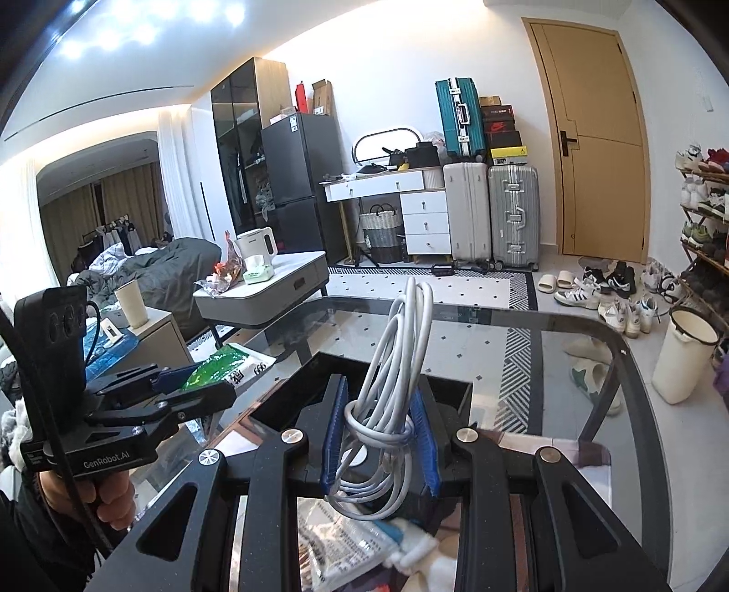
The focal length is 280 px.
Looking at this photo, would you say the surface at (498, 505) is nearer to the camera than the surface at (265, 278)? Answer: yes
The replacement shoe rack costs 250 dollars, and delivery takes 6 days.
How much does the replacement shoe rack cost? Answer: The replacement shoe rack costs 250 dollars.
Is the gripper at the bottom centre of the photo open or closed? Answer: Closed around an object
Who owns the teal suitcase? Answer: Can't tell from the photo
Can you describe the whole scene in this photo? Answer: The photo shows a bright, lived-in room with a glass-topped table in the foreground, where a black gripper is holding a coiled cable. Behind it are a white desk with a mirror, a dark fridge, stacked suitcases and a wooden door. Shoes are gathered on the floor and on a rack at the right, and a bed is visible on the left.
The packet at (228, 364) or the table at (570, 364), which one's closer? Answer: the packet
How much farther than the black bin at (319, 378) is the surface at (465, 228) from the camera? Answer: 151.6 cm
